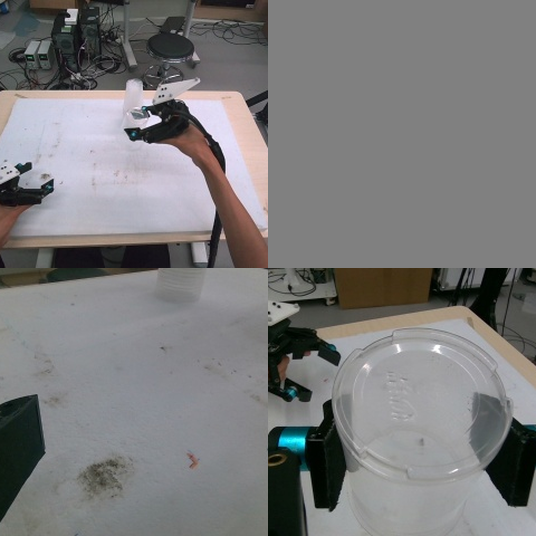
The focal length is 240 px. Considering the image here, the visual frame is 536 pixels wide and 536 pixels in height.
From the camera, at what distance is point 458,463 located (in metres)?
0.07

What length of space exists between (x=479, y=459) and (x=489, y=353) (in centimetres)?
48.8

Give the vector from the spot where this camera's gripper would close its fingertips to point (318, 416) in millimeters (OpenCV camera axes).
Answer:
(-136, 16, 272)

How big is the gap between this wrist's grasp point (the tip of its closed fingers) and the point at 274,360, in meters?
0.29

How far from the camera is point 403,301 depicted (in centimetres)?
195.2

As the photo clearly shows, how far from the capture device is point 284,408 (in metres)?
0.39

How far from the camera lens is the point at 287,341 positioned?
0.35 m

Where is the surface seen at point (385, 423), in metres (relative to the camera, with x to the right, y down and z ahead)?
(-0.006, 0.007, 0.083)

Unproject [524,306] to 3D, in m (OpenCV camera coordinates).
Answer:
(1.033, -0.810, 2.117)

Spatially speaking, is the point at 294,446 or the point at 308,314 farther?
the point at 308,314

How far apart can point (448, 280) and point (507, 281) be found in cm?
62.0

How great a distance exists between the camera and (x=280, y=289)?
1870mm

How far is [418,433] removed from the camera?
82mm

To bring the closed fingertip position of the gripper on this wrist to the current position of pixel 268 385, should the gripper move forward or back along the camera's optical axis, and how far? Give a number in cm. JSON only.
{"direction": "forward", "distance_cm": 19.4}

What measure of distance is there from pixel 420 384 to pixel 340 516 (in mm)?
255

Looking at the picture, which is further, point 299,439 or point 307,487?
point 307,487

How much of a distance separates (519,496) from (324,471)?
6.7cm

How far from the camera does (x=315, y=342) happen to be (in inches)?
15.06

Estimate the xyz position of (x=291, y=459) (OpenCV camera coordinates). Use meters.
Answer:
(-0.031, 0.016, 0.067)

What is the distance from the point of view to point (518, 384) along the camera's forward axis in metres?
0.46

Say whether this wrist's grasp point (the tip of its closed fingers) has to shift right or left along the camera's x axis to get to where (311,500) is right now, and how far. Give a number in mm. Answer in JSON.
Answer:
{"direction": "left", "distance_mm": 113}

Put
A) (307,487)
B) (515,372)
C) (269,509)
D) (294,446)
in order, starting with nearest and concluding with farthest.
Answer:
1. (269,509)
2. (294,446)
3. (307,487)
4. (515,372)

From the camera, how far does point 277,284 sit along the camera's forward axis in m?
1.94

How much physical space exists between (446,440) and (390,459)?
0.065ft

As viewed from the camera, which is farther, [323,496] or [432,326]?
[432,326]

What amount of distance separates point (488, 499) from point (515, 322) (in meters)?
1.96

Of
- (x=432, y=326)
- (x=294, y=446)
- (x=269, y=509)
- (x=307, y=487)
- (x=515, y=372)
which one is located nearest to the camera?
(x=269, y=509)
